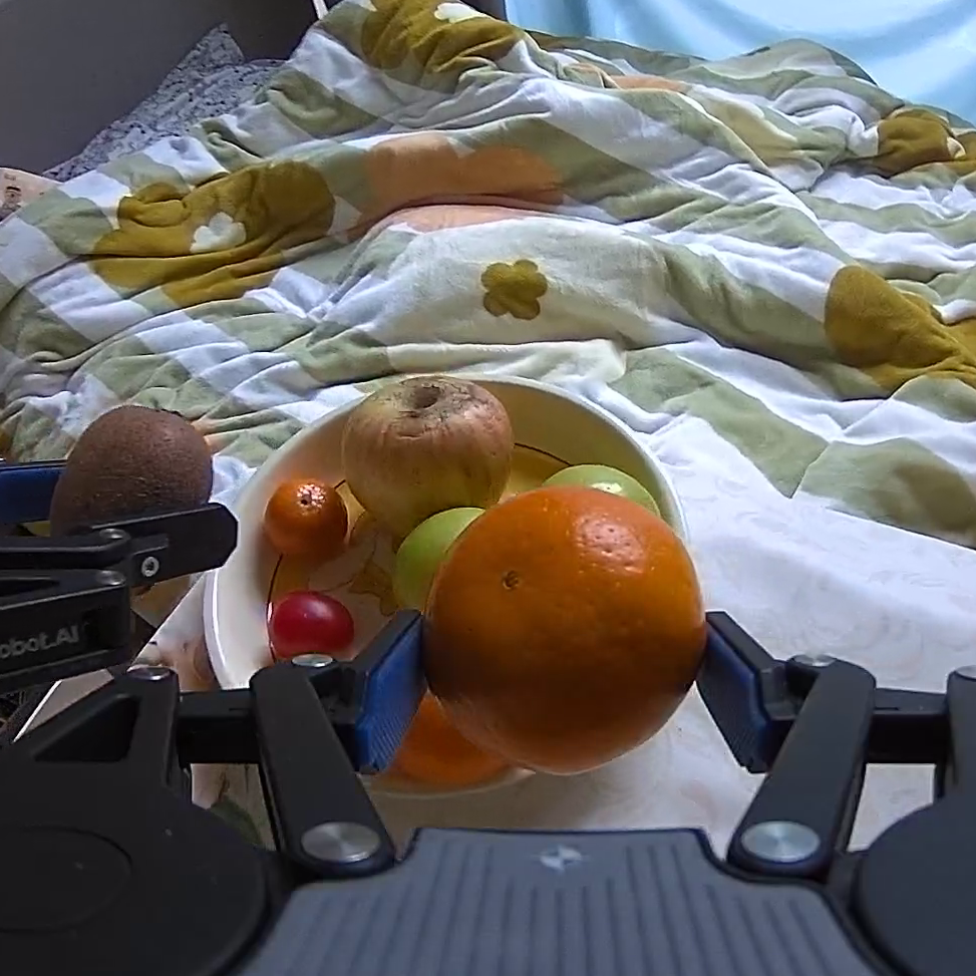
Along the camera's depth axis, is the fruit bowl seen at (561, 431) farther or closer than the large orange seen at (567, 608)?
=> farther
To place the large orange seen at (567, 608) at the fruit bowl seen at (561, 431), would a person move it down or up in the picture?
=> up
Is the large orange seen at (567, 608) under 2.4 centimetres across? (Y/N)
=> N
